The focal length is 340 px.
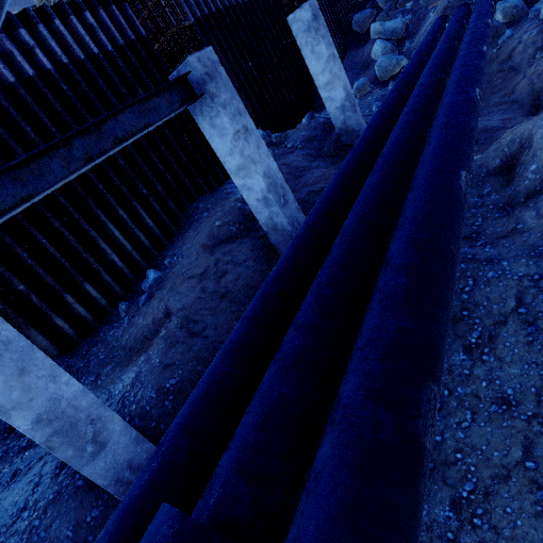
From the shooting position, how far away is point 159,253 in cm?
945

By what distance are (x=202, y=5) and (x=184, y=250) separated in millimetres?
9610

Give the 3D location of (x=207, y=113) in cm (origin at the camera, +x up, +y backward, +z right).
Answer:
(263, -583, -111)

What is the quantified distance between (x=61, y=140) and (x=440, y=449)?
18.3ft

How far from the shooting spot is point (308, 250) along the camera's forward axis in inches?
187

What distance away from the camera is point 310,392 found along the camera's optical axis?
278cm

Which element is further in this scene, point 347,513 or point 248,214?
point 248,214

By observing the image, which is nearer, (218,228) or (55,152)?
(55,152)

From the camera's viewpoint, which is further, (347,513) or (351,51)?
(351,51)

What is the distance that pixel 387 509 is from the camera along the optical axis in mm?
1814

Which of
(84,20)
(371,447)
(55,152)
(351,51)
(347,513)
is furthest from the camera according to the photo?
(351,51)

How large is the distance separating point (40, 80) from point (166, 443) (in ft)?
29.0

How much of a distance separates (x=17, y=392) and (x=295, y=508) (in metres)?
2.62

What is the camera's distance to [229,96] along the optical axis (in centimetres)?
588

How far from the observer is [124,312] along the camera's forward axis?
7517 mm

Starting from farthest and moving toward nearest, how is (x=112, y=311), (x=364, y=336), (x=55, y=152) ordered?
(x=112, y=311) → (x=55, y=152) → (x=364, y=336)

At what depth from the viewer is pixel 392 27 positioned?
19593mm

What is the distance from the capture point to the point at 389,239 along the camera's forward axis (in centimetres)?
444

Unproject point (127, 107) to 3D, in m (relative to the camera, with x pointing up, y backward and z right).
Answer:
(2.18, -4.58, -1.95)

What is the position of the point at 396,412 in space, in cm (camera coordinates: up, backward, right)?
(-91, -219, 80)

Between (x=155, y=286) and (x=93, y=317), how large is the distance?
1.62 meters

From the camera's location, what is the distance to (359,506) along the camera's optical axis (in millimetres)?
1812

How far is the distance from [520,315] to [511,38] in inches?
475
